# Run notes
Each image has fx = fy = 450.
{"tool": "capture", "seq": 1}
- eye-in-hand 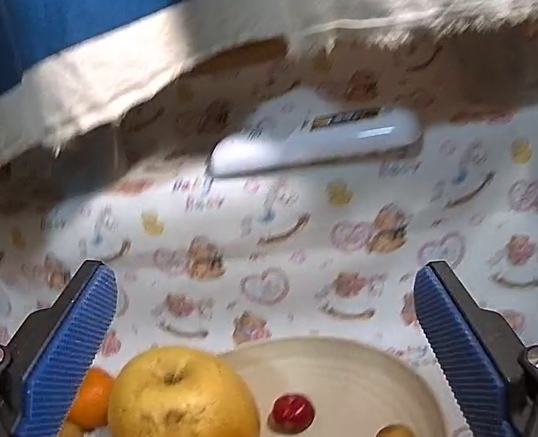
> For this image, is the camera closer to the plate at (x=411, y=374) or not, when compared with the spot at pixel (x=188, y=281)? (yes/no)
Yes.
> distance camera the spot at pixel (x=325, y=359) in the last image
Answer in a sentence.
From the lens, the spot at pixel (x=325, y=359) in the last image is about 11.8 inches away.
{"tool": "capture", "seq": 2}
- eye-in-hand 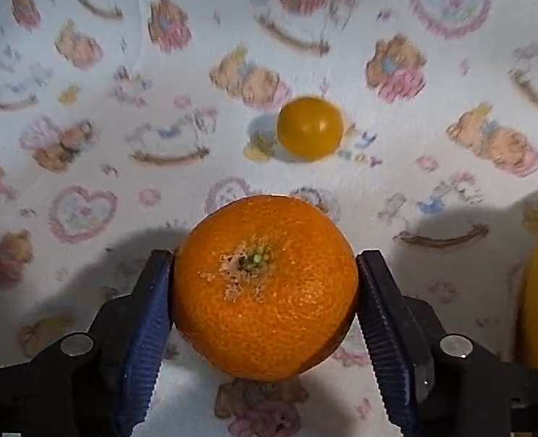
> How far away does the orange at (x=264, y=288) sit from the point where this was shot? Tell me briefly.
The depth of the orange at (x=264, y=288) is 3.9 inches.
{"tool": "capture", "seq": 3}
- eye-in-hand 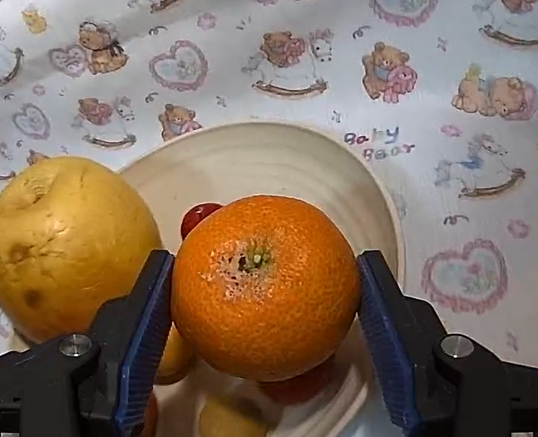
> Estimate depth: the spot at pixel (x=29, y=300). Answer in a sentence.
The spot at pixel (x=29, y=300) lies at roughly 6.2 inches from the camera.
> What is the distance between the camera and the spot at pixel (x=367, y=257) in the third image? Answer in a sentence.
In camera coordinates, the spot at pixel (x=367, y=257) in the third image has a depth of 4.5 inches.
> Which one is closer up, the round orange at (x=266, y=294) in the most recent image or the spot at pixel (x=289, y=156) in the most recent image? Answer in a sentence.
Comparing the round orange at (x=266, y=294) in the most recent image and the spot at pixel (x=289, y=156) in the most recent image, the smaller distance from the camera belongs to the round orange at (x=266, y=294) in the most recent image.
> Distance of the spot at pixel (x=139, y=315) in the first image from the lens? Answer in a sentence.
The photo places the spot at pixel (x=139, y=315) in the first image at a depth of 13.9 inches.
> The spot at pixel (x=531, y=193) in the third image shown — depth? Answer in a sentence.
The camera sees the spot at pixel (x=531, y=193) in the third image shown at a depth of 7.1 inches.
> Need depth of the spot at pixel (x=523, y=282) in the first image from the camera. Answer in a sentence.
The depth of the spot at pixel (x=523, y=282) in the first image is 11.6 inches.
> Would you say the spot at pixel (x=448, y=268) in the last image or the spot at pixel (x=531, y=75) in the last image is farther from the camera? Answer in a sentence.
Of the spot at pixel (x=448, y=268) in the last image and the spot at pixel (x=531, y=75) in the last image, the more remote from the camera is the spot at pixel (x=531, y=75) in the last image.
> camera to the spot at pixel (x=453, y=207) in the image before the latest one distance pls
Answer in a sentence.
The estimated depth of the spot at pixel (x=453, y=207) in the image before the latest one from the camera is 7.1 inches.
